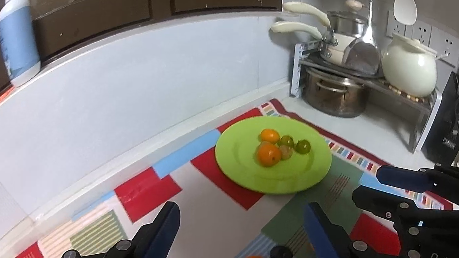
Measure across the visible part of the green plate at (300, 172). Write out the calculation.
Real size ≈ 21.7 cm
Opposite edges: (215, 153), (331, 157)
Size in the image = √((331 − 215)² + (157 − 153)²) = 116 px
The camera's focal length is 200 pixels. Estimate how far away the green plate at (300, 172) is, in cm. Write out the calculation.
Depth = focal length × real size / size in the image = 200 × 21.7 / 116 = 37.4 cm
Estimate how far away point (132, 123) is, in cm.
30.7
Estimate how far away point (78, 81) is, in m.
0.207
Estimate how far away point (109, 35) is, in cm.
24.6
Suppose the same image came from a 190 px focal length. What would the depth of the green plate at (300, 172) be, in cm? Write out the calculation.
Depth = focal length × real size / size in the image = 190 × 21.7 / 116 = 35.5 cm
